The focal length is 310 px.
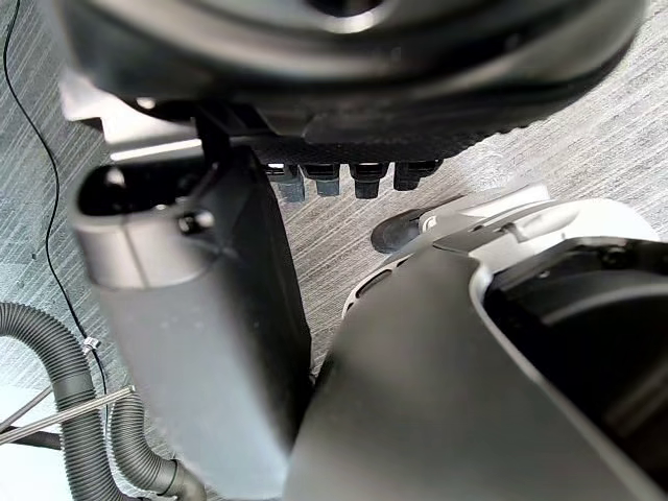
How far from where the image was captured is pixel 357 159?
92 mm

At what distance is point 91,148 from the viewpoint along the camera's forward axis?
31.99 inches

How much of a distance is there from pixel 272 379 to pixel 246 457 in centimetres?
1.7

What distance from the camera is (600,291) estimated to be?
0.205 feet

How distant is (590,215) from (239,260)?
0.615 feet

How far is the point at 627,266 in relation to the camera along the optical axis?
0.067 meters

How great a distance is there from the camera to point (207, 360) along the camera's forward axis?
0.053 m

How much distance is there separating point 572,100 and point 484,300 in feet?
0.209

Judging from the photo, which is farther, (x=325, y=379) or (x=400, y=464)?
(x=325, y=379)

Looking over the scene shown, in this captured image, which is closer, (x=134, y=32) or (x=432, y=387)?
(x=134, y=32)

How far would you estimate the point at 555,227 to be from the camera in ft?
0.521

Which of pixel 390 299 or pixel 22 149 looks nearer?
pixel 390 299

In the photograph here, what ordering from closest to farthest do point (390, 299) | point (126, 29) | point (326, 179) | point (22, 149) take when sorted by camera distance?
point (126, 29) < point (390, 299) < point (326, 179) < point (22, 149)

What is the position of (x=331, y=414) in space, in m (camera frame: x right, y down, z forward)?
(-0.002, 0.034, 0.067)

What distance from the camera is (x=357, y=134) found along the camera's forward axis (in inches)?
2.37

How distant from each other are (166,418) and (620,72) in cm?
73.5

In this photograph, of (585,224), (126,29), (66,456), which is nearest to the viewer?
(126,29)

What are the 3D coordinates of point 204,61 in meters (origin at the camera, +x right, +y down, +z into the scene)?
(-0.019, -0.027, 0.043)

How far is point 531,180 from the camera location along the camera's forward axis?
568mm

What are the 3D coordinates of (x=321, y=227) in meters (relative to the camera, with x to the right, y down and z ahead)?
(-0.042, -0.061, 0.688)

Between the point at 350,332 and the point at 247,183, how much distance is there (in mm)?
53

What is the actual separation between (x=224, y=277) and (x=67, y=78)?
0.039 meters

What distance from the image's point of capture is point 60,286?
93.9 centimetres
